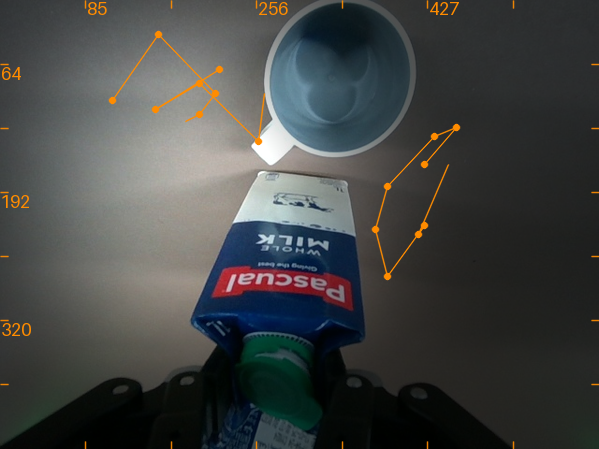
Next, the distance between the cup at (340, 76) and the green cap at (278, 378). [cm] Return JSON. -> {"answer_cm": 23.1}
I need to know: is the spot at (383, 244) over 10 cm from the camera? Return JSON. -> {"answer": true}
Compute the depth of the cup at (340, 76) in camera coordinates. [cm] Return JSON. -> {"answer_cm": 27.8}
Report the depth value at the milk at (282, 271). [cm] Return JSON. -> {"answer_cm": 15.1}
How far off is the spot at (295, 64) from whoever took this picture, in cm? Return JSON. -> {"answer_cm": 27.3}
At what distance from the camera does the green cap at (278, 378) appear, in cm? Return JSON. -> {"answer_cm": 12.4}
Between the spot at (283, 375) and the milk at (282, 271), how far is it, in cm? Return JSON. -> {"answer_cm": 4.3}
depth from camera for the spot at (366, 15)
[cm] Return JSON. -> {"answer_cm": 19.5}
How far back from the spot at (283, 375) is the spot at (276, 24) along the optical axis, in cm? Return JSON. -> {"answer_cm": 14.6}
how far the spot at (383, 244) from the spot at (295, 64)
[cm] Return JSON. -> {"answer_cm": 17.5}
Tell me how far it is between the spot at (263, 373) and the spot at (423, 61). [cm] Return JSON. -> {"answer_cm": 25.6}
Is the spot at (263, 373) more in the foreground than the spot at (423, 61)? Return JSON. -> {"answer": true}
